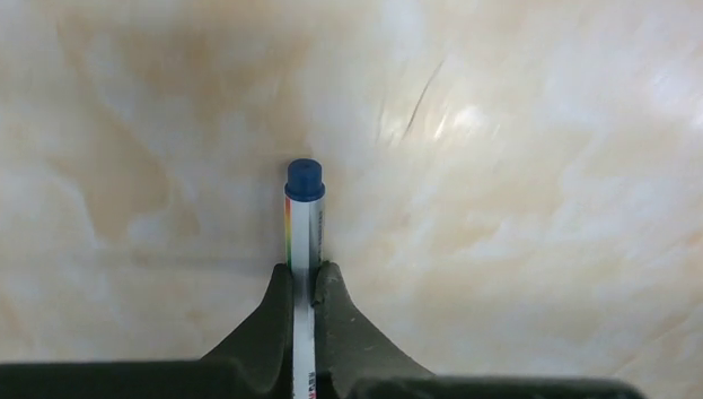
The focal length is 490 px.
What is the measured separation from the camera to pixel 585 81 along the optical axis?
0.416ft

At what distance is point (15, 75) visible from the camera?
0.108 meters

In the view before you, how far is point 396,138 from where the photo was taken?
129mm

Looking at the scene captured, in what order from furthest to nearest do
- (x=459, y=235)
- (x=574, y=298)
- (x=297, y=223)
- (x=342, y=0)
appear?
1. (x=574, y=298)
2. (x=459, y=235)
3. (x=297, y=223)
4. (x=342, y=0)

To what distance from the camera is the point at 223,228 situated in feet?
0.453

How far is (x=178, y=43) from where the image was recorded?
0.109 meters

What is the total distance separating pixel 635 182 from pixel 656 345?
79mm

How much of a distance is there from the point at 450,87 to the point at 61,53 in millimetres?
92

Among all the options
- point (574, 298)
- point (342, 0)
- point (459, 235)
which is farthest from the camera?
point (574, 298)

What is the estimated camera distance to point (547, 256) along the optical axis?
15.7cm

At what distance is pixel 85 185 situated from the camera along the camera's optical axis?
125 millimetres

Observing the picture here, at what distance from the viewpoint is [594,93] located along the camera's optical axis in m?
0.129

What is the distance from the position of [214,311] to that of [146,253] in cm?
3.0

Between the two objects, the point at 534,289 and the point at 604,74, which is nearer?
the point at 604,74

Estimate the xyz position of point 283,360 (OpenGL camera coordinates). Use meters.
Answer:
(-0.011, -0.026, -0.079)

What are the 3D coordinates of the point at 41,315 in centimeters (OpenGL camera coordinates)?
(-10.1, -3.8, -14.9)

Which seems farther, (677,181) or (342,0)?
(677,181)

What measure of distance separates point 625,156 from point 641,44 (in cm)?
3.1

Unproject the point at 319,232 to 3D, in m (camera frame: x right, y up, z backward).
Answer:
(-0.009, -0.009, -0.135)

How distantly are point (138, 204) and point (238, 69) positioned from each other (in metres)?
0.048

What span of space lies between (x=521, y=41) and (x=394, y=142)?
0.038m

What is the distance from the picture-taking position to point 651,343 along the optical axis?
18.7 cm

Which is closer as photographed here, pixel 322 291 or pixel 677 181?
pixel 322 291
